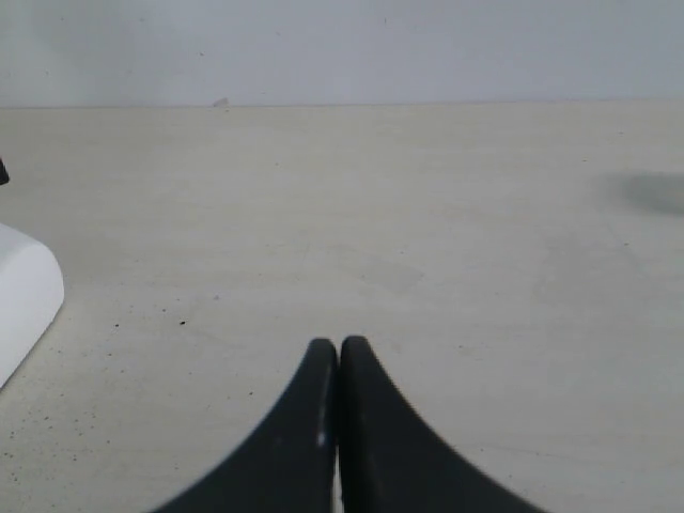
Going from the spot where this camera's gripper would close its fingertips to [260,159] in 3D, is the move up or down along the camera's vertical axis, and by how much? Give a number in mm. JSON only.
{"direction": "up", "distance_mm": 111}

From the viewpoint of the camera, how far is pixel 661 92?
62.5cm

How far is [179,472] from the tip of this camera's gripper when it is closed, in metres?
0.200

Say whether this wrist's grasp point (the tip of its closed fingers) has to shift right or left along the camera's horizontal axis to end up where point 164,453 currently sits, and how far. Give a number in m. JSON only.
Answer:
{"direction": "left", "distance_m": 0.094}

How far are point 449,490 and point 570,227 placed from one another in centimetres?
41.1

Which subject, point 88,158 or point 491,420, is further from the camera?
point 88,158

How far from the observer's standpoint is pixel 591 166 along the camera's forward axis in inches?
20.14

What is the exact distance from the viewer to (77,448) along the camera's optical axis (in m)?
0.292

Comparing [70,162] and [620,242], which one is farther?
[70,162]

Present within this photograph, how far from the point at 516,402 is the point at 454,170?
272mm

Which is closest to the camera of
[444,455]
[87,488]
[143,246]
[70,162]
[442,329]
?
[444,455]

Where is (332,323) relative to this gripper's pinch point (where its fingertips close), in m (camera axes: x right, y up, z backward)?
(-0.004, -0.029, -0.238)

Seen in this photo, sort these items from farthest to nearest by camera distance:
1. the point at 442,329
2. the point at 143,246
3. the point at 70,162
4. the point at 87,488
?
the point at 70,162 → the point at 143,246 → the point at 442,329 → the point at 87,488

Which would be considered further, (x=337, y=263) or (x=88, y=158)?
(x=88, y=158)

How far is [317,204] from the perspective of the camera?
0.483m

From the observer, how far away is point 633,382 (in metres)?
0.307

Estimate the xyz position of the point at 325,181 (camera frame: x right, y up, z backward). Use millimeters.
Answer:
(-14, 52, -517)

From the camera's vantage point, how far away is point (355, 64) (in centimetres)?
63.6

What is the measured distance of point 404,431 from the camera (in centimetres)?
7.8

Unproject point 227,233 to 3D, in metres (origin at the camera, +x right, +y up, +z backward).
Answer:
(-0.097, 0.000, -0.454)

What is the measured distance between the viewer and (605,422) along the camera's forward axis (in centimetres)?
28.6

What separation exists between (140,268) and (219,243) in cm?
6.5

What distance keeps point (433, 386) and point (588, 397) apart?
0.282ft

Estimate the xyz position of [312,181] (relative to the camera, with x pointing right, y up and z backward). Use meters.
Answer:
(-0.027, 0.052, -0.518)

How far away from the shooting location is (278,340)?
0.349m

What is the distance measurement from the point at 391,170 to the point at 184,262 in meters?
0.222

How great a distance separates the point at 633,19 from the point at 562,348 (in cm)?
43.0
